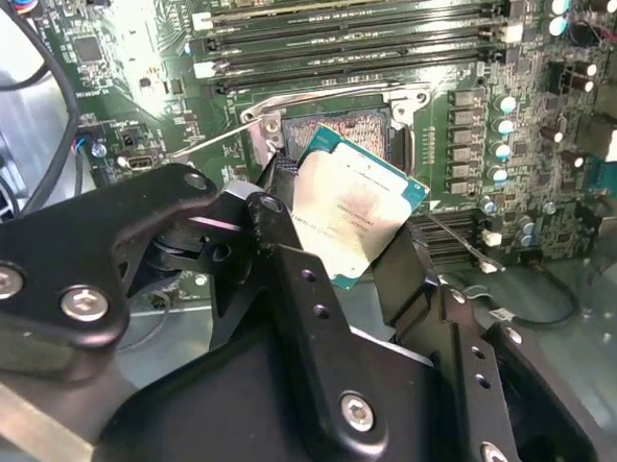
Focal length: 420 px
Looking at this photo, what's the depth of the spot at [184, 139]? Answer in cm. 23.4 centimetres
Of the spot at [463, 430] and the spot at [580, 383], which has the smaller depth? The spot at [463, 430]
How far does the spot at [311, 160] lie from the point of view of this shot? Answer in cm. 14.0 centimetres
